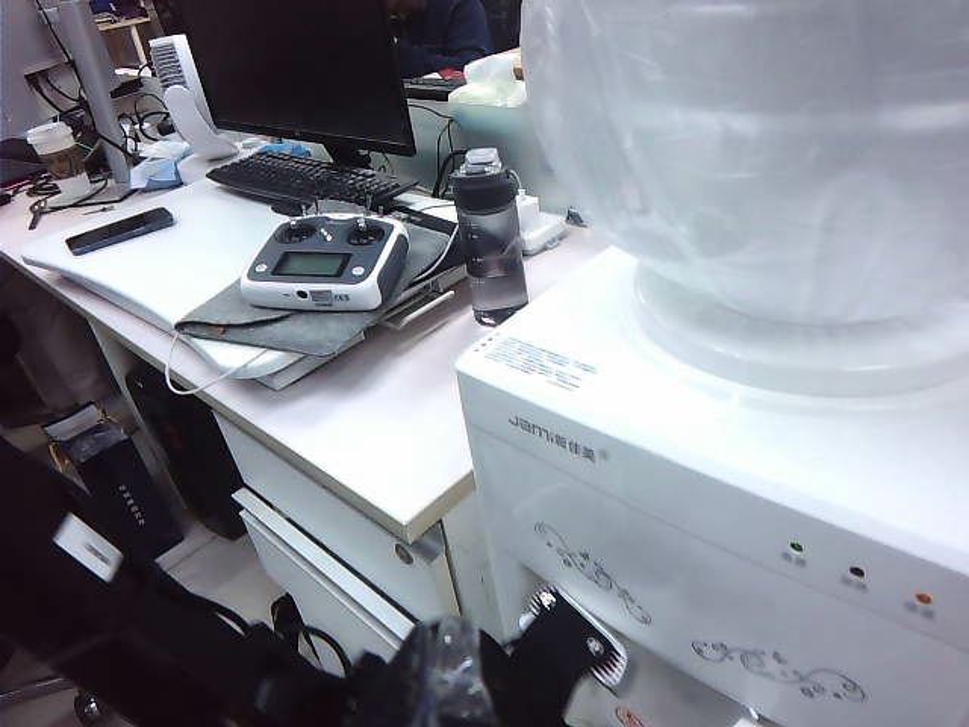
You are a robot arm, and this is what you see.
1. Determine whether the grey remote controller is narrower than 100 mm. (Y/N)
N
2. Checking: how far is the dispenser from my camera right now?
323 mm
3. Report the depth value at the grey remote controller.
788 mm
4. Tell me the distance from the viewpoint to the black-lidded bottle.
788 mm
